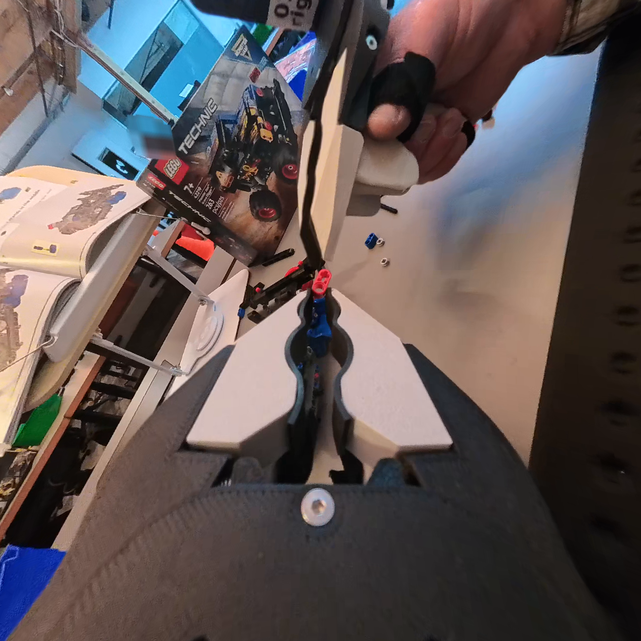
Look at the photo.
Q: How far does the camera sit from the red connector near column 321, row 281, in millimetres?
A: Depth: 145mm.
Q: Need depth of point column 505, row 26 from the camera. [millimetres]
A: Roughly 151mm.
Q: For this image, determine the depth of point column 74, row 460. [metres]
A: Somewhere near 1.449m.
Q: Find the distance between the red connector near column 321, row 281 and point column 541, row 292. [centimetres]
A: The distance is about 13.4cm.
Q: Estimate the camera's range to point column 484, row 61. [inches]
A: 6.4in or so.
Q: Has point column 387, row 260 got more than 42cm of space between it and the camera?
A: No.
